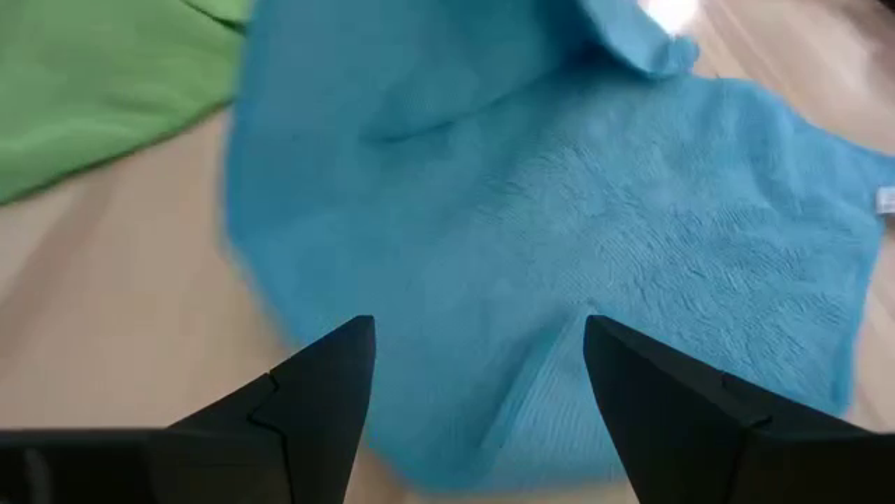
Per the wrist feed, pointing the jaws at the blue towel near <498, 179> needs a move up.
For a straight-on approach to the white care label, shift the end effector 20.4 cm to the right and 0.8 cm up.
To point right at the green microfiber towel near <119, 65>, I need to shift 16.3 cm to the left and 6.5 cm up.
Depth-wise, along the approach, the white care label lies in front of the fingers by 12.0 cm.
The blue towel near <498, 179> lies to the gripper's right.
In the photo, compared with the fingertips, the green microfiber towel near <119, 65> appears higher.
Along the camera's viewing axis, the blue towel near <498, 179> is 20.6 cm out.
